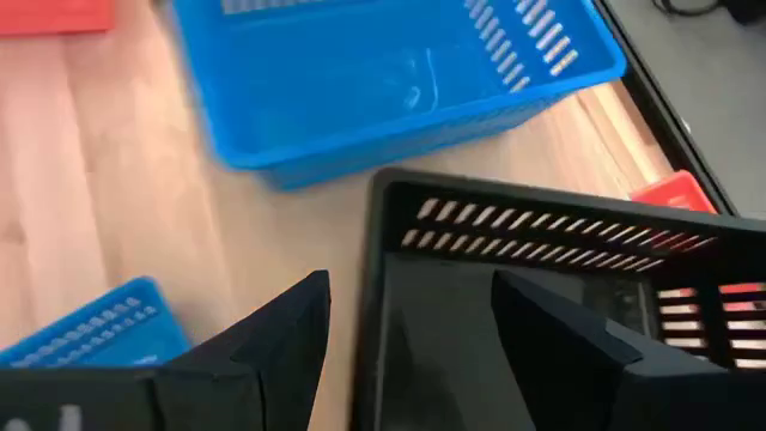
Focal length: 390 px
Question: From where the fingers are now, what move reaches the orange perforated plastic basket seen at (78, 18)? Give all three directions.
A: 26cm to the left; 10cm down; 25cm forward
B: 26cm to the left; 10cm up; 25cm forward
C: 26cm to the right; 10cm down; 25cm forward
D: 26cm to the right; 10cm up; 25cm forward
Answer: B: 26cm to the left; 10cm up; 25cm forward

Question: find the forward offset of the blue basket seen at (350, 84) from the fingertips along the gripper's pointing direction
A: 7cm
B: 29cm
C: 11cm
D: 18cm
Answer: B: 29cm

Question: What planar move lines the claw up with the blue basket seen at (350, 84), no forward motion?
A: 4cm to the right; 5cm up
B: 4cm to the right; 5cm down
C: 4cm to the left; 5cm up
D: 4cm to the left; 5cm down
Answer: C: 4cm to the left; 5cm up

